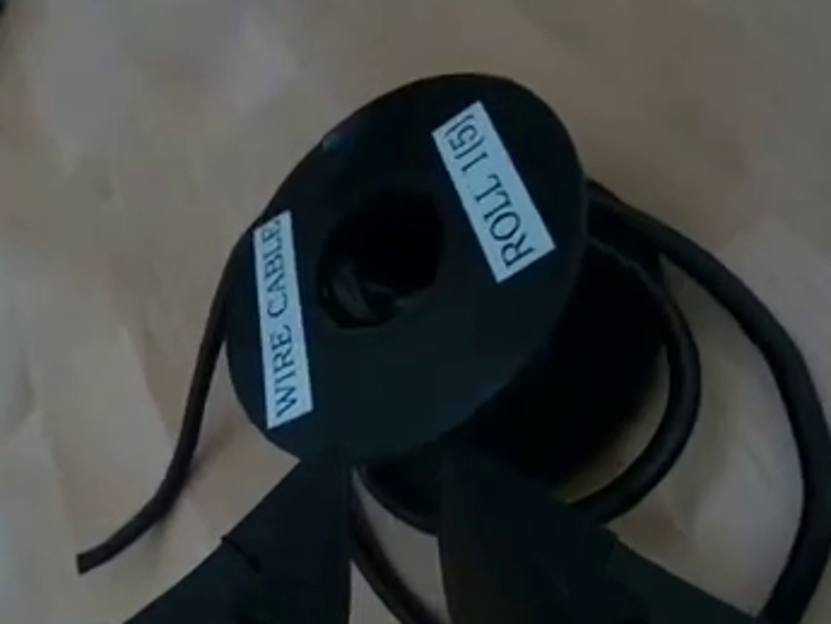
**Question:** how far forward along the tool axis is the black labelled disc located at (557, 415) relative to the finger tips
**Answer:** 0.017 metres

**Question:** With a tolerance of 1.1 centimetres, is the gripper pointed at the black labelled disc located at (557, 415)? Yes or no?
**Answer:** no

